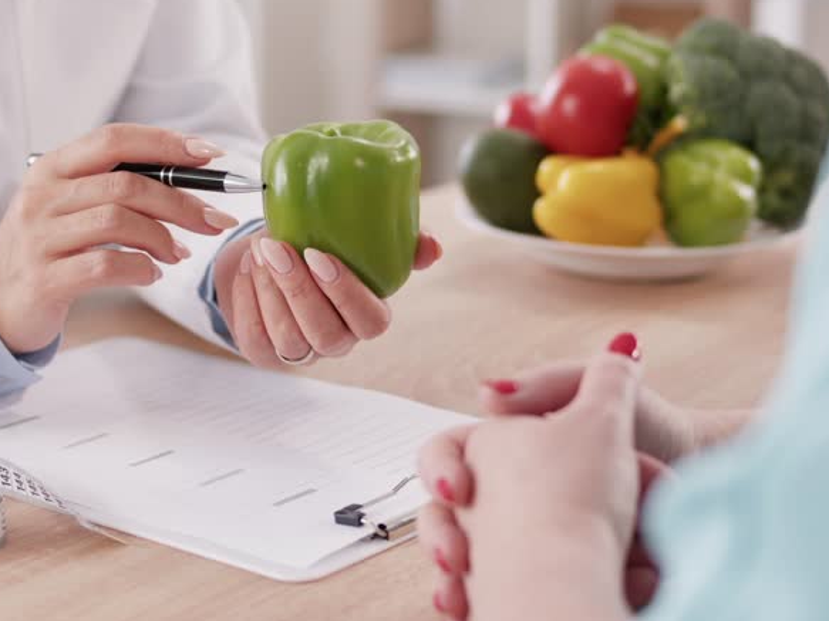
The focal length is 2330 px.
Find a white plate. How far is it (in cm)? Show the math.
Position in the image: (626, 255)
Opposite edges: (461, 220), (791, 238)
Apparent size = √((791 - 461)² + (238 - 220)²) = 330 px
True size ≈ 23.8 cm
Depth = focal length · true size / apparent size = 2330 · 23.8 / 330 = 168.0 cm
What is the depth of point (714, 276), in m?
1.719
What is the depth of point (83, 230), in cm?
135.2
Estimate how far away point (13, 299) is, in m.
1.388
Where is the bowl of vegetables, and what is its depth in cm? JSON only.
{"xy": [653, 155], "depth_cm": 171.2}
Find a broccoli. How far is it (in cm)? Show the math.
Position in the image: (755, 108)
Opposite edges: (693, 24), (814, 186)
Apparent size = √((814 - 693)² + (186 - 24)²) = 202 px
True size ≈ 15.0 cm
Depth = focal length · true size / apparent size = 2330 · 15.0 / 202 = 173.0 cm
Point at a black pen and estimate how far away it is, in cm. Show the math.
Position in the image: (189, 176)
Opposite edges: (27, 159), (263, 188)
Apparent size = √((263 - 27)² + (188 - 159)²) = 238 px
True size ≈ 13.7 cm
Depth = focal length · true size / apparent size = 2330 · 13.7 / 238 = 134.1 cm
